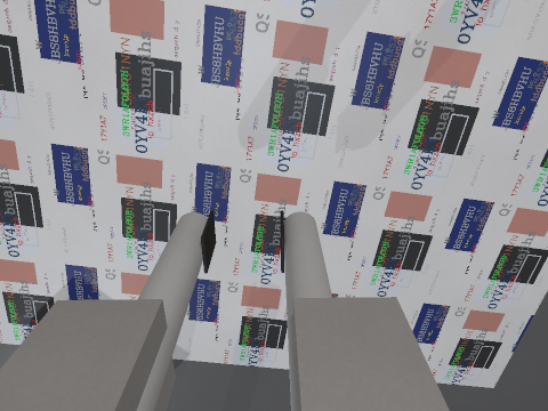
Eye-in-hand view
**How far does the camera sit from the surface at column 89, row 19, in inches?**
4.7in.

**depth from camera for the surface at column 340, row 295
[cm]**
16.7cm.

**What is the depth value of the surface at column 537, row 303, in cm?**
16.9cm.

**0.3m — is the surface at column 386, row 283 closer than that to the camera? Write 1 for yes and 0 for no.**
1

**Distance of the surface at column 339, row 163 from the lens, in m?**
0.141m.

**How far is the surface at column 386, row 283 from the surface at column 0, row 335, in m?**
0.184m.

